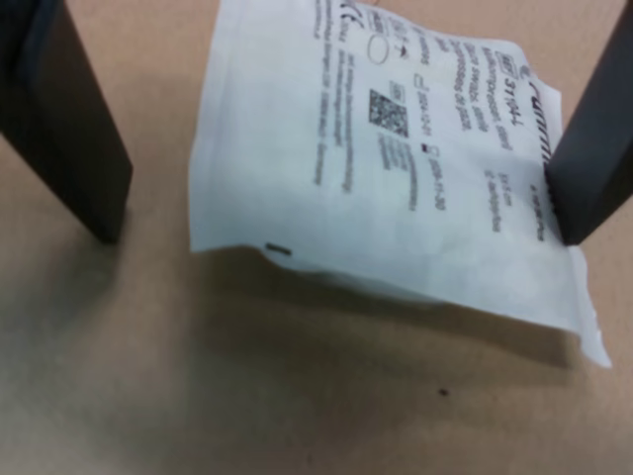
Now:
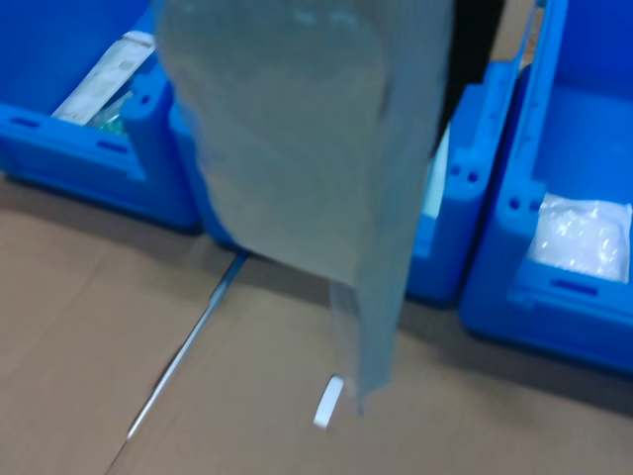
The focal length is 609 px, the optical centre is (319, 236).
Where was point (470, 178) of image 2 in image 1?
out of view
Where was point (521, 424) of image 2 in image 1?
out of view
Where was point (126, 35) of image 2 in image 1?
out of view
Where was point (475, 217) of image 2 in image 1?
out of view
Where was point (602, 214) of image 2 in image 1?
out of view
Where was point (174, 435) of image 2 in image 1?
out of view
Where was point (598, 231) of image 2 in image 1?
out of view
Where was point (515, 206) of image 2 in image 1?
out of view
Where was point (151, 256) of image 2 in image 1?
out of view
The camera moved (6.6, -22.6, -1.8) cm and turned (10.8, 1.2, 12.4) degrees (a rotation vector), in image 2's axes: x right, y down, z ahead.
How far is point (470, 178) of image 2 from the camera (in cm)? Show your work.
In image 1: out of view, so can't triangulate
Depth by eye ≈ 26.3 cm
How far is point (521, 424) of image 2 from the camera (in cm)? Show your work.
In image 1: out of view, so can't triangulate
Depth by eye ≈ 30.0 cm
